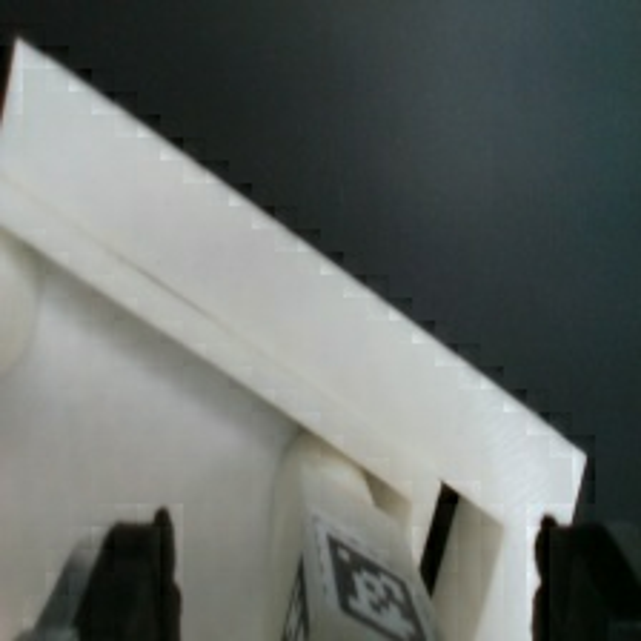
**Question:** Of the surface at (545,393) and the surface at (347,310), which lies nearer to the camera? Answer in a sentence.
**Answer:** The surface at (347,310) is the nearer one.

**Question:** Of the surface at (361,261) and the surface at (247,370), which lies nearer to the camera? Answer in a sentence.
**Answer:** The surface at (247,370) is the nearer one.

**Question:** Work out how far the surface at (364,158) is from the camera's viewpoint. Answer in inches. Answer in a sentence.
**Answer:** It's about 5.9 inches away.

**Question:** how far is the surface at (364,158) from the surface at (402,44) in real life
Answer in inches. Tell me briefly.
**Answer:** Just about 0.9 inches.

